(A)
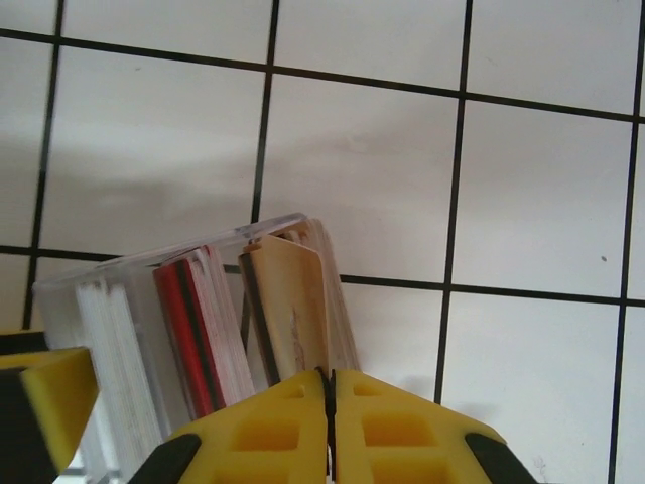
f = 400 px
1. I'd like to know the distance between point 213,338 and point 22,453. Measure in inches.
2.4
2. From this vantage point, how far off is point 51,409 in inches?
4.7
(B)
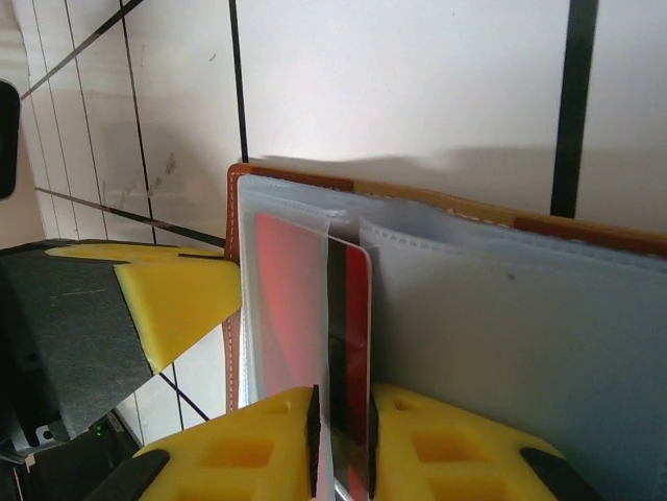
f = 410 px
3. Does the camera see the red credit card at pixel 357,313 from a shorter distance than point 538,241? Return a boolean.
false
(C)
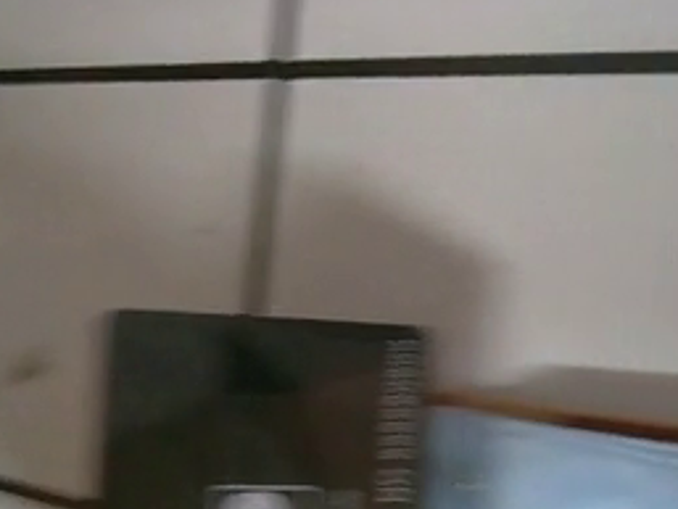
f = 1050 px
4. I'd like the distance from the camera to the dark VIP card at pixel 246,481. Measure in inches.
6.4
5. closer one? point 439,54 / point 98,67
point 439,54
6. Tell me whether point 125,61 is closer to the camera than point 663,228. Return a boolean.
false
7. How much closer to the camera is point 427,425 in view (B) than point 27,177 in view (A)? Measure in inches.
4.4
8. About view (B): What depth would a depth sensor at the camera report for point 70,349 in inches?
4.8
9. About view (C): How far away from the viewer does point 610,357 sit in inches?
6.9
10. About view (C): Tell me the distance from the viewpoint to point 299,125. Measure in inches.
8.6
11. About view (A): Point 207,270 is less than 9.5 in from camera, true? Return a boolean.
true
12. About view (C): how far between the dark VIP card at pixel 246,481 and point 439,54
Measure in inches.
3.5
